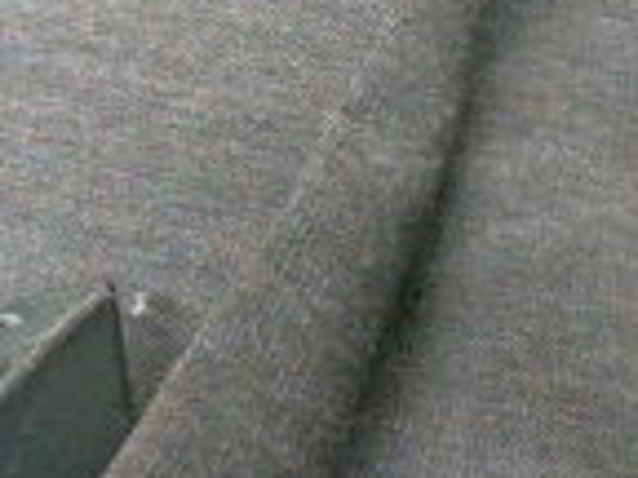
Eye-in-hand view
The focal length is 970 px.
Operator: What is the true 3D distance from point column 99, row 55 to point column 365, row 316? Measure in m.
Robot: 0.05 metres
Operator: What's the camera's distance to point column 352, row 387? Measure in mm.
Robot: 98 millimetres
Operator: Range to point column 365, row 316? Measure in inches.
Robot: 4 inches
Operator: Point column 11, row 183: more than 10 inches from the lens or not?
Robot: no
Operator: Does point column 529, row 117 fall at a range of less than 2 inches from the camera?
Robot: no
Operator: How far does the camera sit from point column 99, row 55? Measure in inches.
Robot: 5 inches
